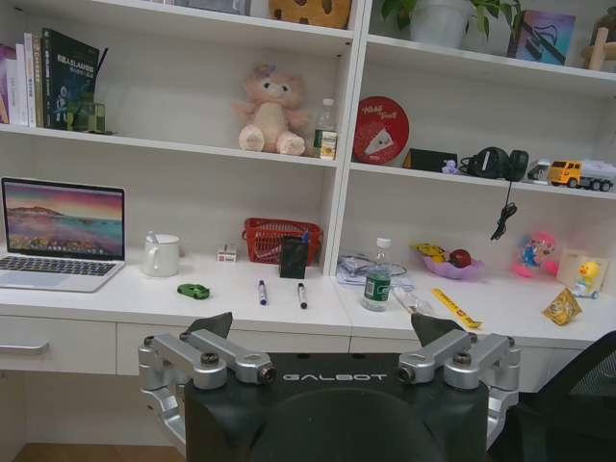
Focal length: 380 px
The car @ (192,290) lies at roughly 34.6in from the camera.
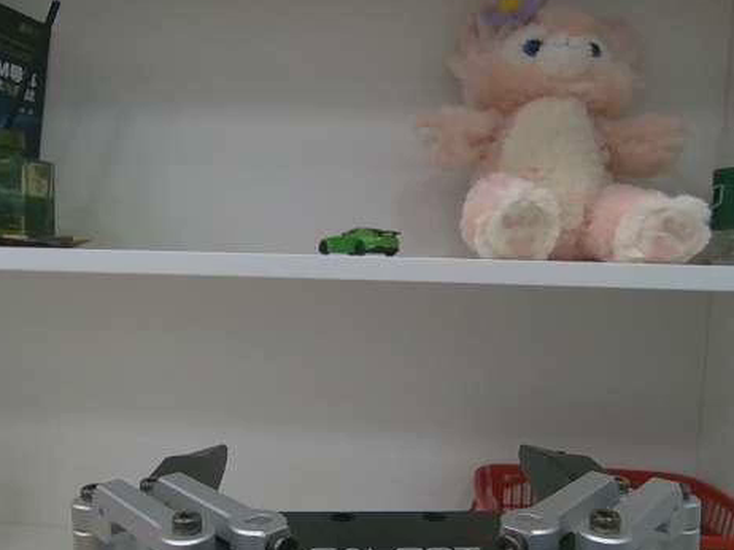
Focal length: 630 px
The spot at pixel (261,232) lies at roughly 28.4in from the camera.
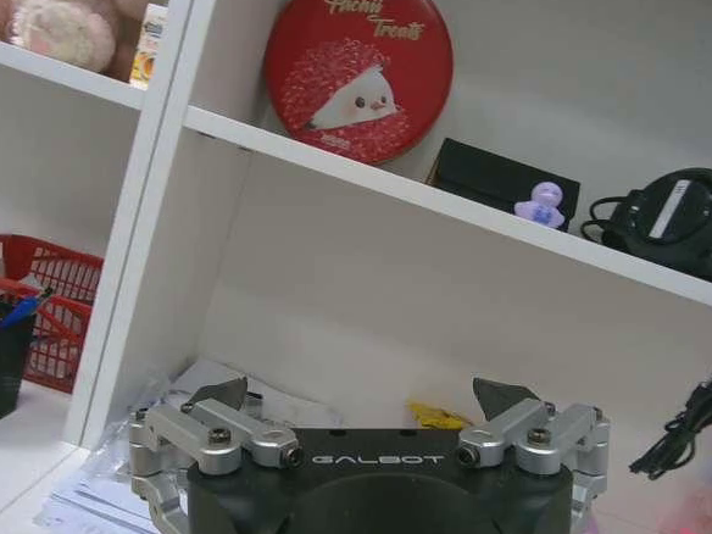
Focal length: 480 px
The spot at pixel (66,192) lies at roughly 26.0in from the camera.
